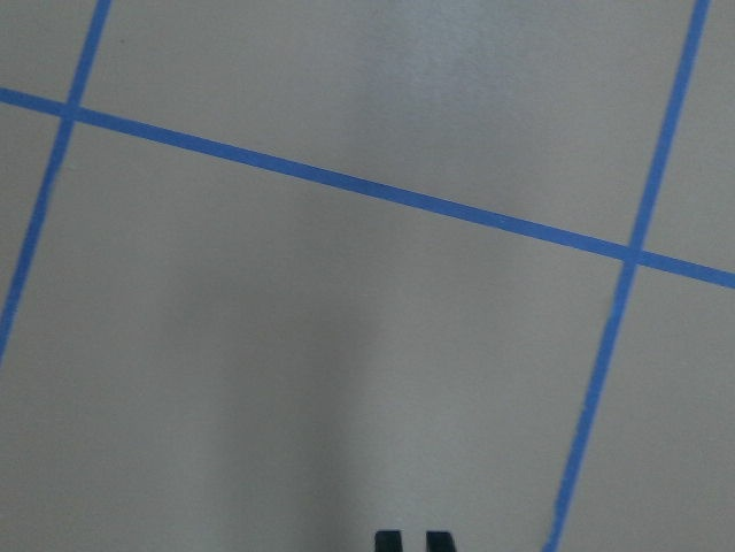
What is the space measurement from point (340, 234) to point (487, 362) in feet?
0.440

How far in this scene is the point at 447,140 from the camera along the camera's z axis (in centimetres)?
36.3

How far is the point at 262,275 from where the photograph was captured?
1.194ft

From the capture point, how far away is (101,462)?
0.364m

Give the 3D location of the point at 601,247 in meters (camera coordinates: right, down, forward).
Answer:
(0.160, -0.018, 0.362)

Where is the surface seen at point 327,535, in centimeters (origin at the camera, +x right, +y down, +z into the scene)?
(-2.7, 18.0, 36.4)

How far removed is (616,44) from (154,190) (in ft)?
1.090

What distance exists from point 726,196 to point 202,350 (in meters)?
0.375

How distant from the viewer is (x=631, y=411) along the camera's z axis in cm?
36.3

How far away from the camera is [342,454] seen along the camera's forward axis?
1.194 ft

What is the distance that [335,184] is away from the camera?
0.363m

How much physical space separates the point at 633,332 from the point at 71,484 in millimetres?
400

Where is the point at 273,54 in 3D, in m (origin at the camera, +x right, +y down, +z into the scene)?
(-0.064, -0.151, 0.364)

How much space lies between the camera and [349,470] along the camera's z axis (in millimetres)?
364

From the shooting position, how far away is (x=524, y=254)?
36.3cm

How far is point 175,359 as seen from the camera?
364 mm

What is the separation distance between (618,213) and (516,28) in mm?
145

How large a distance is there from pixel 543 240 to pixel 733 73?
17.4 cm
